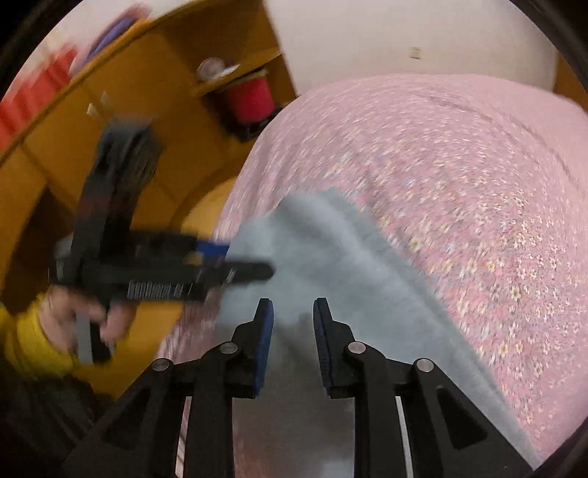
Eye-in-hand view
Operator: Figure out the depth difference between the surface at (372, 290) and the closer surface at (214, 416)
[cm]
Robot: 9
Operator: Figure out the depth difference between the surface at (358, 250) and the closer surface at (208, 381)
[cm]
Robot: 9
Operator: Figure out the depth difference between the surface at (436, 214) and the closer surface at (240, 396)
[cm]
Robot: 8
